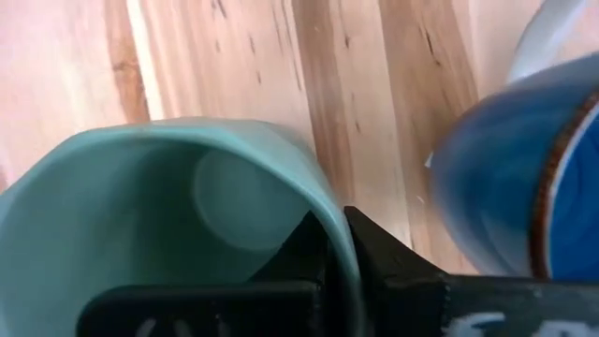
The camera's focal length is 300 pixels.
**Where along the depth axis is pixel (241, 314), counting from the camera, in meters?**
0.036 m

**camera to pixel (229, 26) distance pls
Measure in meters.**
0.161 m

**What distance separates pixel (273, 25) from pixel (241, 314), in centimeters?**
15.4 cm

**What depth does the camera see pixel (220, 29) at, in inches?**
6.3 in

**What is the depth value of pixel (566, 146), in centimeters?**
6.1 cm

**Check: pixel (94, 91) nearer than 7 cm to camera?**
nope

